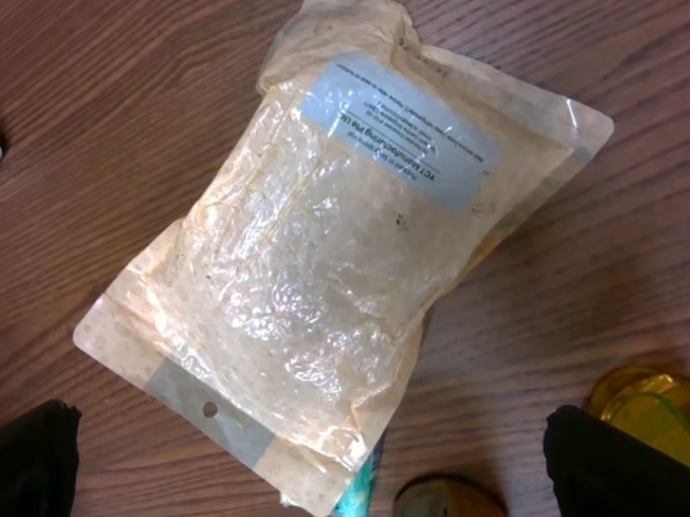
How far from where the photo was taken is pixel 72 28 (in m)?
0.245

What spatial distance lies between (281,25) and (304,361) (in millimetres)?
160

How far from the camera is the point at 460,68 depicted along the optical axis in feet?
0.672

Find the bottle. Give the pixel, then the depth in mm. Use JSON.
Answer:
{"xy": [651, 410], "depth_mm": 198}

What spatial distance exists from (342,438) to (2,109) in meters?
0.275

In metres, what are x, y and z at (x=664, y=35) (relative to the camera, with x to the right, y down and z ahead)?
(0.128, -0.089, 0.191)

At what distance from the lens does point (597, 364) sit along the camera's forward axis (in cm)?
22.8

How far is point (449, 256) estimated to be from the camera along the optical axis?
7.85 inches

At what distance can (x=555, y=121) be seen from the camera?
0.656ft

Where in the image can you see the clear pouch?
(342, 273)

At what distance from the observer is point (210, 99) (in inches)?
9.38

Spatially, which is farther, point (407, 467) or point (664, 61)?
point (407, 467)

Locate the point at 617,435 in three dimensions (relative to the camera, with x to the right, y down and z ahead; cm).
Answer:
(4.6, 3.0, 8.1)

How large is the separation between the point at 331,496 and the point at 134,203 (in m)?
0.192

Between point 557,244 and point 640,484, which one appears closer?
point 640,484

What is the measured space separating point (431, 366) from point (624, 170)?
5.05 inches

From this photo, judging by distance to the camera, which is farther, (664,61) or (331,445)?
(331,445)

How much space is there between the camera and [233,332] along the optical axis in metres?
0.213

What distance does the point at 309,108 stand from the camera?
0.595ft
